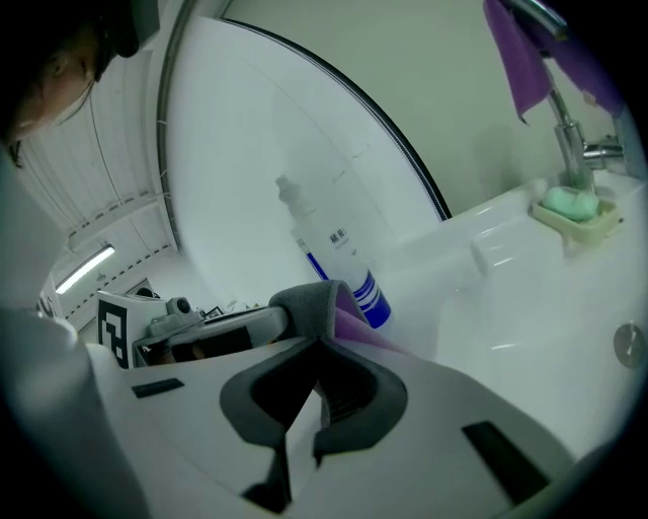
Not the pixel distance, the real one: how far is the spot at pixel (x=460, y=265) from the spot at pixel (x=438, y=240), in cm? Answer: Around 6.7cm
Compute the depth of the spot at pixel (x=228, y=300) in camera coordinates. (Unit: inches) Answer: Around 70.8in
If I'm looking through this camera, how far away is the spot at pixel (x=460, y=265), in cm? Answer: Around 18.6cm
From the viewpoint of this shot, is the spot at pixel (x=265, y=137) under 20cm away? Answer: No
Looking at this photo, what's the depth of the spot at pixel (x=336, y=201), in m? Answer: Around 0.339m
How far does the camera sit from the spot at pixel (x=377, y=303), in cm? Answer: Around 18.6cm
